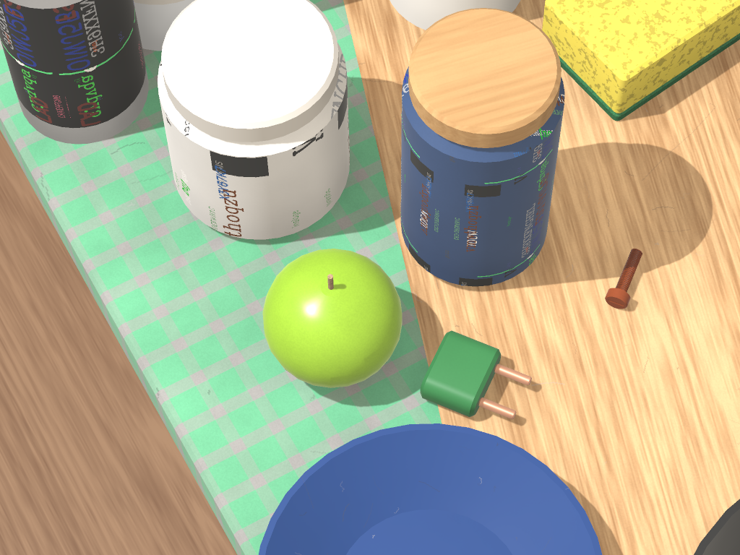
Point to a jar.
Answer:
(479, 145)

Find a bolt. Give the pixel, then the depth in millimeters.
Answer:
(626, 277), 957 millimeters

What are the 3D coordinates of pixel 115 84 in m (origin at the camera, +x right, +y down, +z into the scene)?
(-0.124, -0.094, 0.975)

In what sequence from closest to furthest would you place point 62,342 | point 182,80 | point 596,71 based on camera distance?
point 182,80 → point 596,71 → point 62,342

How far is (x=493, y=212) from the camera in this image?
0.897m

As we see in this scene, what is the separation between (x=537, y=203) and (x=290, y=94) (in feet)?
0.404

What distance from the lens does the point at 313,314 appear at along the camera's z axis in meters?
0.894

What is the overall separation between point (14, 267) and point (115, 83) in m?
0.719

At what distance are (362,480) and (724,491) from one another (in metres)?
0.166

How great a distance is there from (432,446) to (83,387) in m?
0.756

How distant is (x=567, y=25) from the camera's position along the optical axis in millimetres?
993

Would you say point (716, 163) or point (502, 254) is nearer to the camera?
point (502, 254)

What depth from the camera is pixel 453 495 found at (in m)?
0.905

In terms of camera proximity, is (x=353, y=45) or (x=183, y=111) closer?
(x=183, y=111)

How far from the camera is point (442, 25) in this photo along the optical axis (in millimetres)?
870

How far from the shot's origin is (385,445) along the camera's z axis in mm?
902

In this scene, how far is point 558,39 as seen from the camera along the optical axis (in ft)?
3.313

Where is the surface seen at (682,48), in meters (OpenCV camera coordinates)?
(0.155, -0.114, 0.992)

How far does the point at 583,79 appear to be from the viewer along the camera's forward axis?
1012 mm
